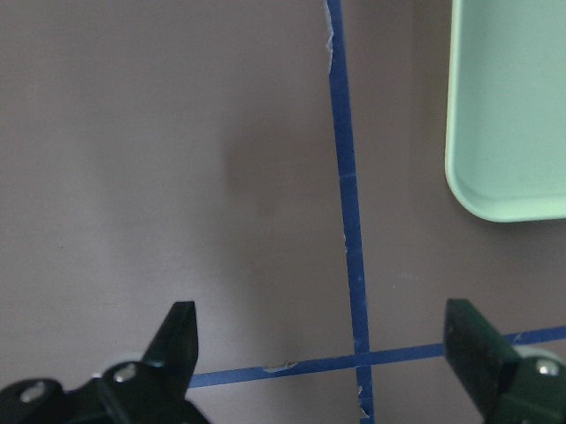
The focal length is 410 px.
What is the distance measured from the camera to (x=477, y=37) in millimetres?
211

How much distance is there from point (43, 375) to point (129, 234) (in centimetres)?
11.6

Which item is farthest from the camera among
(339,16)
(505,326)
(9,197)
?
(505,326)

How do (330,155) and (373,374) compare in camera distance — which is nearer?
(330,155)

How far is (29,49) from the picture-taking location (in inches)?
8.20

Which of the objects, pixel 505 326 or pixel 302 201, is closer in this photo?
pixel 302 201

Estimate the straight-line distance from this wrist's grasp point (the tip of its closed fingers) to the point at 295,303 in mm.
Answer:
97

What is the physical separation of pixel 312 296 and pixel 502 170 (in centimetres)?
13.1

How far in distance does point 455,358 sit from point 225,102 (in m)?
0.161

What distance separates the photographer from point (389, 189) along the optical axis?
23.5 cm

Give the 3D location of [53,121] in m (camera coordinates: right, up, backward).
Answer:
(-0.125, 0.047, -0.219)

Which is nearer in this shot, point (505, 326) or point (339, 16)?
point (339, 16)

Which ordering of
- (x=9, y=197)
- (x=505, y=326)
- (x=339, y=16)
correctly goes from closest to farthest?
(x=339, y=16), (x=9, y=197), (x=505, y=326)

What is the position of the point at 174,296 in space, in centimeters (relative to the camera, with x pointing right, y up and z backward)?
(-7.0, -5.2, -25.0)

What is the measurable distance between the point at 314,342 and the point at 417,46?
18.2 cm

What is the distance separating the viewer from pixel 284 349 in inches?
10.34

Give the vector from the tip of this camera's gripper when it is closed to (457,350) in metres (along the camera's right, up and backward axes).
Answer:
(0.042, -0.006, 0.026)

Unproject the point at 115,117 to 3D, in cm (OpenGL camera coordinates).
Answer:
(-9.3, 4.9, -21.9)

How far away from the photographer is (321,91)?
21.8 centimetres

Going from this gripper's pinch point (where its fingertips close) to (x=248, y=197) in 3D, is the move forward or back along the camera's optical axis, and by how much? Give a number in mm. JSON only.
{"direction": "forward", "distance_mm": 75}

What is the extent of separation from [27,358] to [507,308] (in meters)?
0.303

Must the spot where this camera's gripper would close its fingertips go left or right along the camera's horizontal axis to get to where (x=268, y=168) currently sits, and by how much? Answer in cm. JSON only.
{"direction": "left", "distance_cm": 2.4}

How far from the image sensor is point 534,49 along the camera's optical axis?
0.703 ft

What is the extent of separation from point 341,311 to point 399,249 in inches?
2.06

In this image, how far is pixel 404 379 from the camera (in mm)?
272

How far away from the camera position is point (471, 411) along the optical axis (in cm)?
28.1

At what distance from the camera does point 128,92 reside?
21.6 cm
